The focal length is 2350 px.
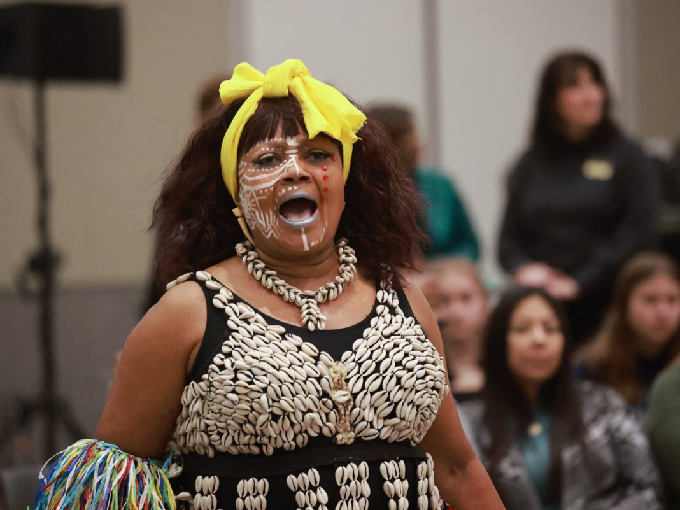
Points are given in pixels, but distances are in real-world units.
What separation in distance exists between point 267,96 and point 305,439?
64 centimetres

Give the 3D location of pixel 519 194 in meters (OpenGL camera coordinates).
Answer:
(0.68, 0.23, -8.92)

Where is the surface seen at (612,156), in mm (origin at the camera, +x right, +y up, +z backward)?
(1011, 364, -8722)

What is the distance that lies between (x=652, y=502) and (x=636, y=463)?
0.46 feet

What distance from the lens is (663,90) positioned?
1356cm

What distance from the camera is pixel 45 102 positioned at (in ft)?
34.6

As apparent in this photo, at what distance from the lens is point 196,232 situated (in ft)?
13.7

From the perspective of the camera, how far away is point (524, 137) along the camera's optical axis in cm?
1253

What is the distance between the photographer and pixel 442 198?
8634mm

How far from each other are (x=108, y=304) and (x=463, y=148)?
8.06 ft

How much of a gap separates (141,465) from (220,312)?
295mm

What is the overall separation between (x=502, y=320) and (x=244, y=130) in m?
3.18

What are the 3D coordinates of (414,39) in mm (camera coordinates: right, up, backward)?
(384, 1107, -12032)

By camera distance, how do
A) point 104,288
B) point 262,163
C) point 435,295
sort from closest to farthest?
point 262,163, point 435,295, point 104,288

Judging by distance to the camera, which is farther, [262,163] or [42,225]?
[42,225]

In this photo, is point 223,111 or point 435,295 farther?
point 435,295

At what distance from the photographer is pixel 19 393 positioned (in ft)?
33.3

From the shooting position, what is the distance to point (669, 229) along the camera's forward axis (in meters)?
10.1

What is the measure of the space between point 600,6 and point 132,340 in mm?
9428

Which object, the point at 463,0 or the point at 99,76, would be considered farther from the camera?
the point at 463,0

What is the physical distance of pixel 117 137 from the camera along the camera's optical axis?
10841mm

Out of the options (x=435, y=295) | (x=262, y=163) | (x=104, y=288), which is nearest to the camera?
(x=262, y=163)

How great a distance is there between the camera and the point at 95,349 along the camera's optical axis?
10.7 m
